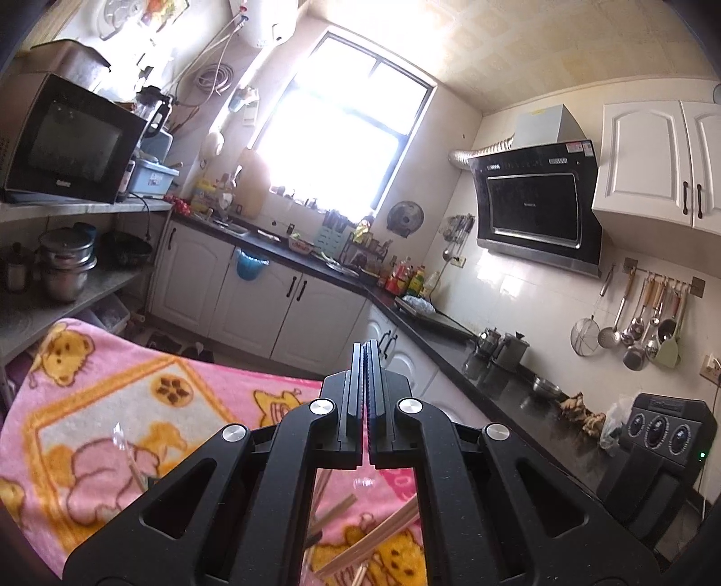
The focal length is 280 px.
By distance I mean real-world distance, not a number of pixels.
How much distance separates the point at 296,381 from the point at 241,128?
6.041 ft

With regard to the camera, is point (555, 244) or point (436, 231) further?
point (436, 231)

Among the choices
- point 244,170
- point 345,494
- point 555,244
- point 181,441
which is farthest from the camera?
point 244,170

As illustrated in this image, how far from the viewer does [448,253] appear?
6.606 feet

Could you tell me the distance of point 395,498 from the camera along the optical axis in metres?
0.408

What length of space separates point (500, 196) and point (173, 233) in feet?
6.026

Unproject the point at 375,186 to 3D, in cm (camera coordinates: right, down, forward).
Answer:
(12.5, -82.1, 216.5)

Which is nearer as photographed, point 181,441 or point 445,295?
point 181,441

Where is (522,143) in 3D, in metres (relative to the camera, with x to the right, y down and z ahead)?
(0.879, -0.779, 1.162)

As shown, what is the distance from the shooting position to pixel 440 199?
2.216 meters

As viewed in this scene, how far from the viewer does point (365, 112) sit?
2.003m

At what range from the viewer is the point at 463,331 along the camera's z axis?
1.419 m

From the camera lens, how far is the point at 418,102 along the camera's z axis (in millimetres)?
2104

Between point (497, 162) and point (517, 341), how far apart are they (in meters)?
0.945

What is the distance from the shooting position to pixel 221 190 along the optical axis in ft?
5.104

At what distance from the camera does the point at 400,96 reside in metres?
2.051

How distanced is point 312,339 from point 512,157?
1.522 meters

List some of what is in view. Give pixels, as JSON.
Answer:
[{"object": "towel", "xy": [113, 397]}, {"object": "microwave", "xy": [68, 144]}, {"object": "black countertop", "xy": [509, 383]}]
